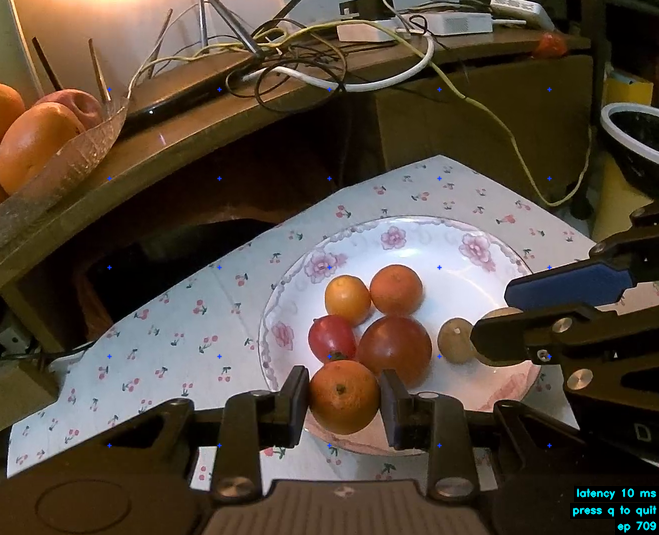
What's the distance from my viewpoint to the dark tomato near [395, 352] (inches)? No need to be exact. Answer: About 8 inches
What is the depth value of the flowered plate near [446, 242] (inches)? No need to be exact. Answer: About 10 inches
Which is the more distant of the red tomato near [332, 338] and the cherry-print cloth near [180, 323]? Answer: The cherry-print cloth
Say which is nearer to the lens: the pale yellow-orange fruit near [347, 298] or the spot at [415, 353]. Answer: The spot at [415, 353]
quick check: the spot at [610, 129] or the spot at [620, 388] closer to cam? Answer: The spot at [620, 388]
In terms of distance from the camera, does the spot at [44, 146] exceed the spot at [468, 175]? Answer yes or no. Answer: No
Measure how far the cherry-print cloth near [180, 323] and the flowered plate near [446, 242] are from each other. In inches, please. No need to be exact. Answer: About 9 inches
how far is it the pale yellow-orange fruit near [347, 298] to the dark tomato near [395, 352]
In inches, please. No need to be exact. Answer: About 2 inches
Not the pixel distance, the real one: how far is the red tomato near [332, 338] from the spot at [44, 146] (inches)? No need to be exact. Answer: About 10 inches
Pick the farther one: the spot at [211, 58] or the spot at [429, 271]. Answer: The spot at [211, 58]
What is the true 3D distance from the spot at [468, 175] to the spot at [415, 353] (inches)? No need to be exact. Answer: About 9 inches
